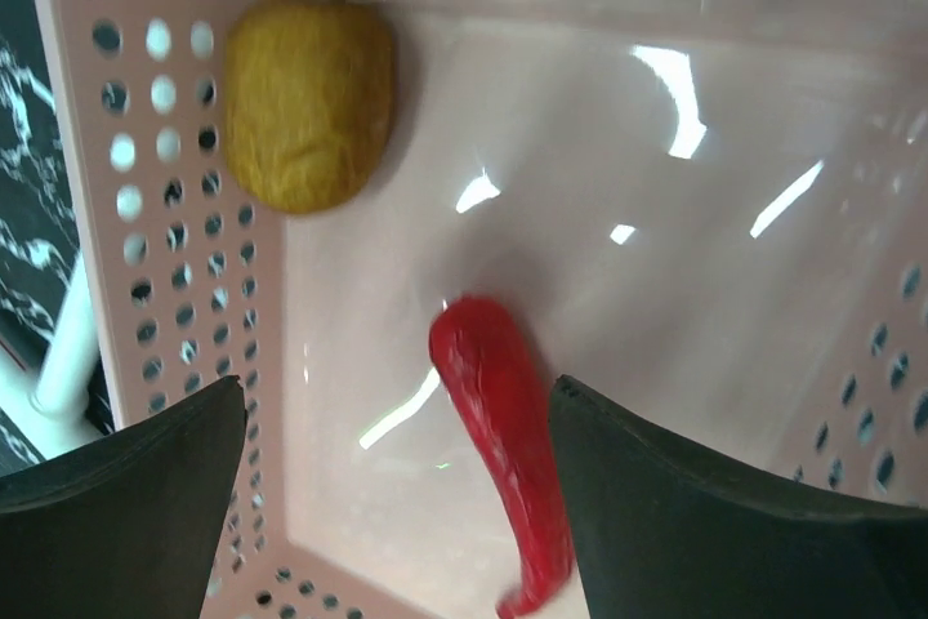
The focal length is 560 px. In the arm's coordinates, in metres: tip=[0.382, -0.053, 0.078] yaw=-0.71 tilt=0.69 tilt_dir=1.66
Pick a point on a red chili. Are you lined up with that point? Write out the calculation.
Red chili: pixel (480, 351)
Where the gripper would land if it went straight down: (451, 337)
Gap right in the picture ≈ 0.010 m
Gap up in the picture ≈ -0.004 m
Picture right, in the arm's axes = (cos(yaw), sin(yaw)) = (cos(-0.71), sin(-0.71)) = (0.758, -0.652)
Picture up, in the arm's axes = (-sin(yaw), cos(yaw)) = (0.652, 0.758)
Move = gap right × picture right + gap up × picture up = 0.010 × (0.758, -0.652) + (-0.004) × (0.652, 0.758) = (0.005, -0.010) m
Goal = tip + move = (0.382, -0.053) + (0.005, -0.010) = (0.387, -0.063) m
Length of the move = √(0.005² + (-0.010)²) = 0.011 m
Lined up (within 0.02 m)? 0.011 < 0.02, so yes
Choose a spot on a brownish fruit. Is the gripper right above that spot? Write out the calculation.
Brownish fruit: pixel (308, 52)
Where the gripper would land if it went straight down: (451, 337)
Gap right in the picture ≈ -0.039 m
Gap up in the picture ≈ 0.082 m
Picture right, in the arm's axes = (cos(yaw), sin(yaw)) = (cos(-0.71), sin(-0.71)) = (0.758, -0.652)
Picture up, in the arm's axes = (-sin(yaw), cos(yaw)) = (0.652, 0.758)
Move = gap right × picture right + gap up × picture up = -0.039 × (0.758, -0.652) + 0.082 × (0.652, 0.758) = (0.024, 0.088) m
Goal = tip + move = (0.382, -0.053) + (0.024, 0.088) = (0.406, 0.035) m
Length of the move = √(0.024² + 0.088²) = 0.091 m
Lined up (within 0.02 m)? 0.091 ≥ 0.02, so no
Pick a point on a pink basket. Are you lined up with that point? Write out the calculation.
Pink basket: pixel (661, 174)
Where the gripper would land if it went straight down: (451, 337)
Gap right in the picture ≈ 0.051 m
Gap up in the picture ≈ 0.050 m
Picture right, in the arm's axes = (cos(yaw), sin(yaw)) = (cos(-0.71), sin(-0.71)) = (0.758, -0.652)
Picture up, in the arm's axes = (-sin(yaw), cos(yaw)) = (0.652, 0.758)
Move = gap right × picture right + gap up × picture up = 0.051 × (0.758, -0.652) + 0.050 × (0.652, 0.758) = (0.071, 0.005) m
Goal = tip + move = (0.382, -0.053) + (0.071, 0.005) = (0.453, -0.048) m
Length of the move = √(0.071² + 0.005²) = 0.071 m
Lined up (within 0.02 m)? 0.071 ≥ 0.02, so no
